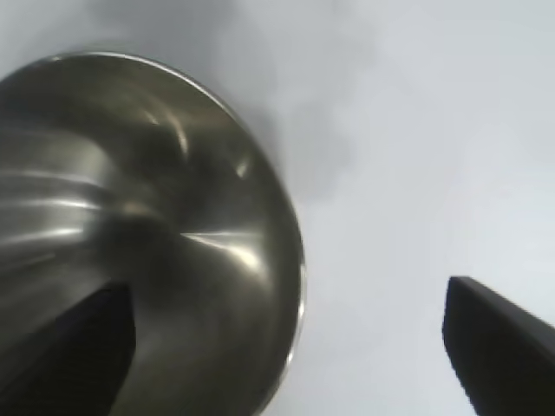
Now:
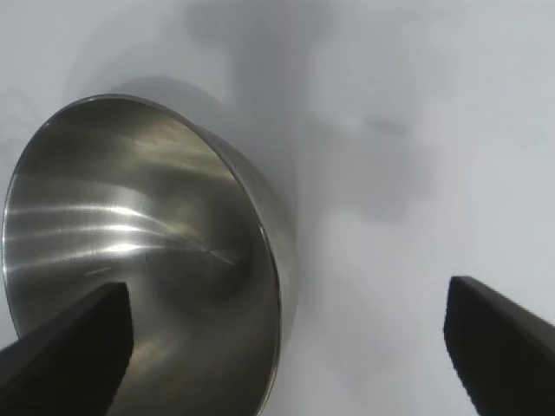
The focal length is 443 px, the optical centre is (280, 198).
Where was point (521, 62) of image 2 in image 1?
[330, 44]
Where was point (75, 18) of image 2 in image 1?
out of view
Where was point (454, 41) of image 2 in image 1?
[279, 18]
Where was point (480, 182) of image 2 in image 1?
[295, 145]
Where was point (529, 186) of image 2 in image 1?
[332, 150]
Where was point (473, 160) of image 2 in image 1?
[290, 126]
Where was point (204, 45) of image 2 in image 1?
out of view
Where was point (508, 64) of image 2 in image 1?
[320, 44]
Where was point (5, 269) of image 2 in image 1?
out of view
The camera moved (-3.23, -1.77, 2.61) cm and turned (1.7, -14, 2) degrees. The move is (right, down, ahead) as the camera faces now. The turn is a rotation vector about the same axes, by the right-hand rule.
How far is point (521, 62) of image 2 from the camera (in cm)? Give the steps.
Match in image 1: (330, 44)
Lens distortion: small
Without the rotation = (330, 44) rotated by (-1.7, 14, -2) degrees = (438, 46)
Disparity in x = 438 - 521 = -83 px
Pixels from centre = 438 - 280 = 158 px
Depth = (focal length * move right - pixels from centre * move ahead) / disparity = (443 * (-3.23) - 158 * 2.61) / (-83) = (-1430.89 - 412.38) / (-83) = -1843.27 / (-83) = 22.2 cm
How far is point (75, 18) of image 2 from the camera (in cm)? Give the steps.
Match in image 1: out of view, so can't triangulate
Depth by eye ~ 34.9 cm
